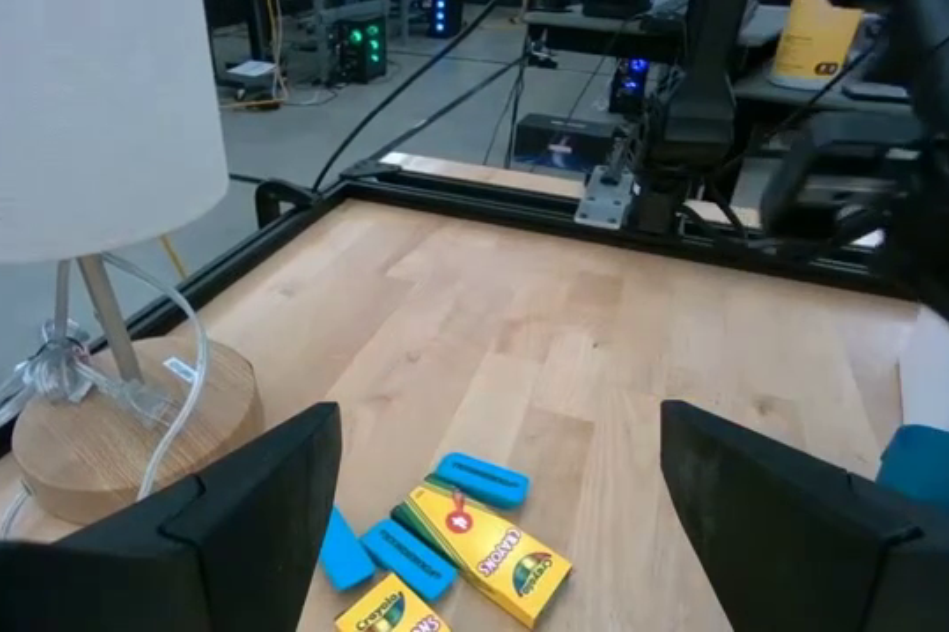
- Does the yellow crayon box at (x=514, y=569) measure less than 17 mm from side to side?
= No.
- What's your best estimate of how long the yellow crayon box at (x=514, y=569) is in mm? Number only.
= 94
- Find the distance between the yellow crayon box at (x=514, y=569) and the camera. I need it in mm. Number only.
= 295
